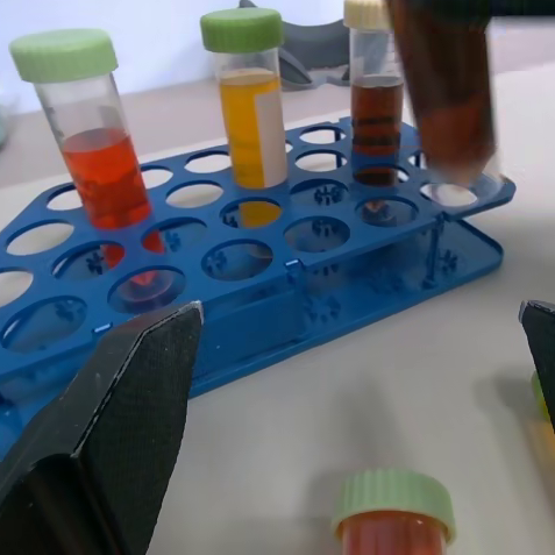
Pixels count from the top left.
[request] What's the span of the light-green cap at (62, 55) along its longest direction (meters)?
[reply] Probably 0.034 meters.
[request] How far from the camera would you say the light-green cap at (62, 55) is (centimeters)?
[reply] Its depth is about 16.4 centimeters.
